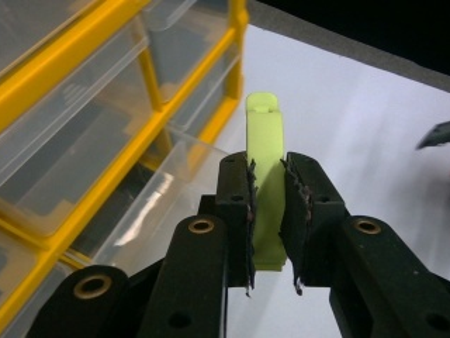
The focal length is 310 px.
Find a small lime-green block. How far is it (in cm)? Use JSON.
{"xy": [266, 178], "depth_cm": 9.4}
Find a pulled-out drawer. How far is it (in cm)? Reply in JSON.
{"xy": [152, 211], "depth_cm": 26.4}
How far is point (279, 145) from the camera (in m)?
0.10
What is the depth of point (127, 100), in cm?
19.7
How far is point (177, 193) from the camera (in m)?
0.31
